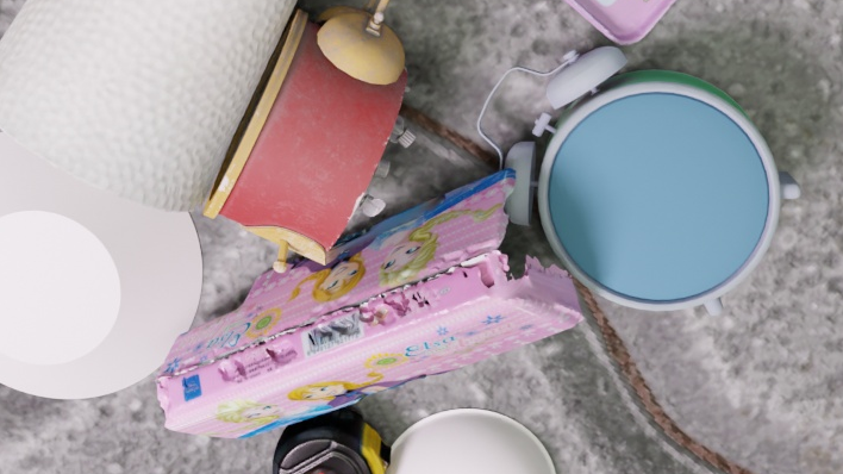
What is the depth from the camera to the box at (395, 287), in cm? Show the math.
Opposite edges: (168, 427), (563, 270)
Real size parallel to the image plane ≈ 23.2 cm
Size in the image = √((563 − 168)² + (427 − 270)²) = 425 px
Focal length ≈ 1090 px
Depth = focal length × real size / size in the image = 1090 × 23.2 / 425 = 59.5 cm
